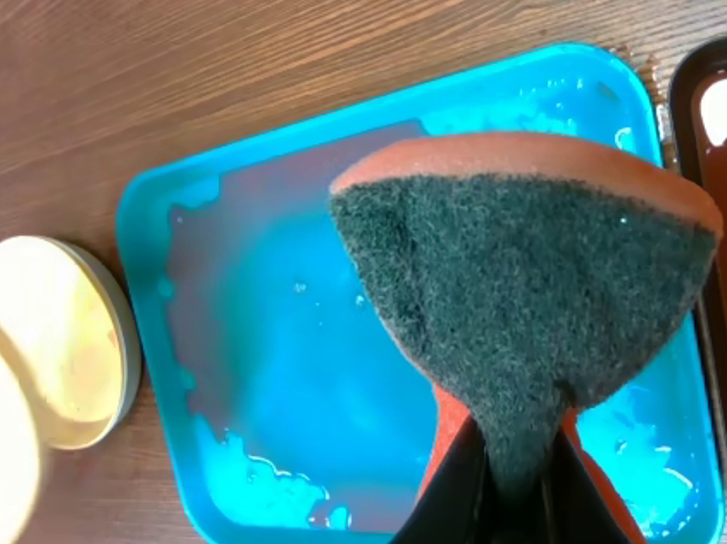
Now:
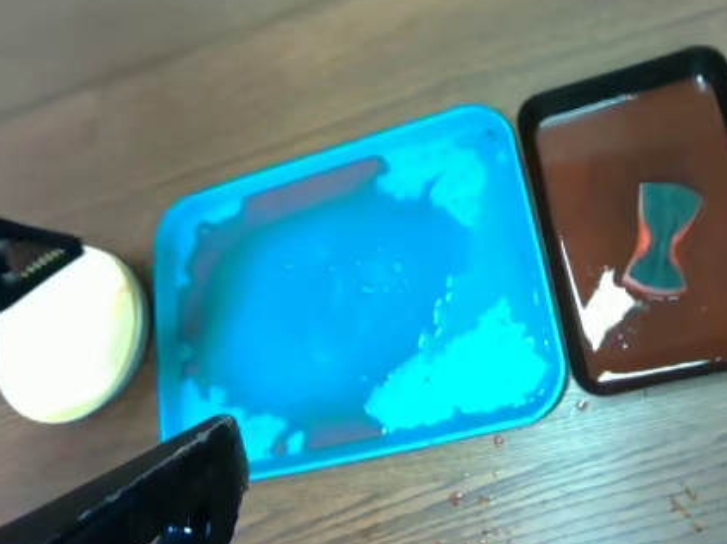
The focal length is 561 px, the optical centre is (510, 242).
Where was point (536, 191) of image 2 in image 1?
hidden
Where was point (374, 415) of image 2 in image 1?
hidden
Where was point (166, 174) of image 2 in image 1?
[115, 124]
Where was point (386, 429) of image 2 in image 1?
hidden
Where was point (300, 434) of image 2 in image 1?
[344, 512]
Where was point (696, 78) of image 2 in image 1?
out of view
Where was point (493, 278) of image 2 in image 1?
hidden
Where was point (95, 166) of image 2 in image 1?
[25, 103]
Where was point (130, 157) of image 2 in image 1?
[64, 93]
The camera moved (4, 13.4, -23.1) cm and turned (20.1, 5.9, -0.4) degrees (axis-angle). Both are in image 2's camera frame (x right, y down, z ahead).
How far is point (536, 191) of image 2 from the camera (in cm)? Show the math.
Same point in image 1: hidden, so can't triangulate
Depth by eye ~ 52.2 cm
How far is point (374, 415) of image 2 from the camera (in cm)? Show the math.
Same point in image 1: hidden, so can't triangulate
Depth by eye ~ 51.4 cm
